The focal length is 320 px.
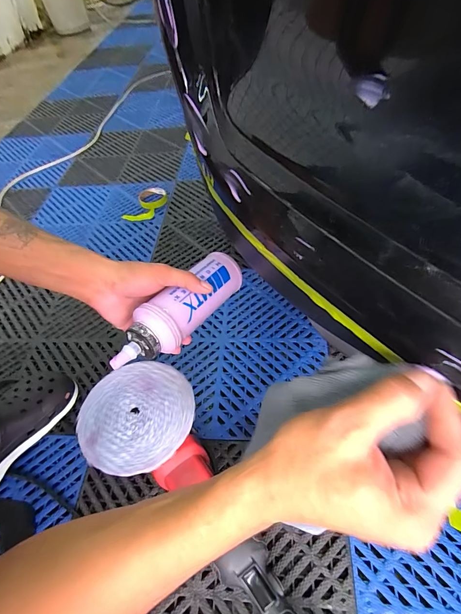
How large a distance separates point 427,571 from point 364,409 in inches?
15.64

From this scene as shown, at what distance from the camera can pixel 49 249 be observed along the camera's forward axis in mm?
335

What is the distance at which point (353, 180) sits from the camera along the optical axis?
0.643 ft

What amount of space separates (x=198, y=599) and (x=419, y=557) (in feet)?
0.948

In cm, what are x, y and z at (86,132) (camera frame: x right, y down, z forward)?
(-58.0, -68.1, 141.3)

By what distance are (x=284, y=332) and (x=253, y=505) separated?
479 mm

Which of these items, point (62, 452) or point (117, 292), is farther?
point (62, 452)

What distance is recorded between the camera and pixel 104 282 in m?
0.350

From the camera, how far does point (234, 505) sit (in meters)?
0.169

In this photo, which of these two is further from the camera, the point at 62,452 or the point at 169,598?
the point at 62,452

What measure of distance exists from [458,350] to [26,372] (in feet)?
2.331

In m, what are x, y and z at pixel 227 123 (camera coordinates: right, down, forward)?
(-0.002, -0.140, 0.275)

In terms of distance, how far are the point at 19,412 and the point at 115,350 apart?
0.648ft

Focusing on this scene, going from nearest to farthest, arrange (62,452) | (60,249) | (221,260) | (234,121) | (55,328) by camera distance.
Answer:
1. (234,121)
2. (60,249)
3. (221,260)
4. (62,452)
5. (55,328)

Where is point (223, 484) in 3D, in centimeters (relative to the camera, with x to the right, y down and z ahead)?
(-0.4, 10.5, 17.7)

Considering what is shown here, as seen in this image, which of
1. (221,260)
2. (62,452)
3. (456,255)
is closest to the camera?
(456,255)

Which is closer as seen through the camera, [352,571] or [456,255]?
[456,255]

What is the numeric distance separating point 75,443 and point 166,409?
25.5 centimetres

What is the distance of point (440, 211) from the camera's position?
0.162 m

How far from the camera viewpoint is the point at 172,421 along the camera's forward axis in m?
0.379

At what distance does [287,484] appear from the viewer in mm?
157

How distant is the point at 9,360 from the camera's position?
0.660m

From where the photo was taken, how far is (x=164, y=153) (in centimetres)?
120.3
